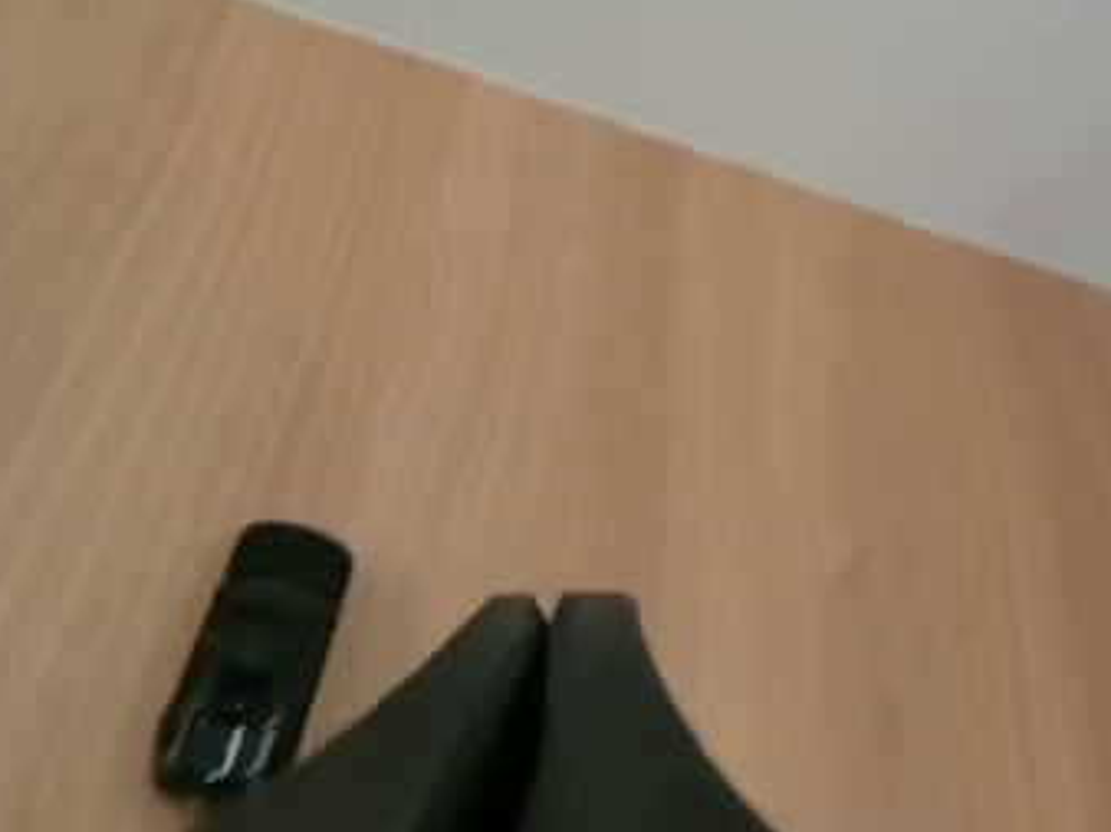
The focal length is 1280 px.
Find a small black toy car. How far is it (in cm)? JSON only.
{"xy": [258, 659], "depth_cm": 26.8}
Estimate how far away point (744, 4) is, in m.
0.425
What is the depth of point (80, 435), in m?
0.302
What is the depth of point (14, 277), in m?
0.323
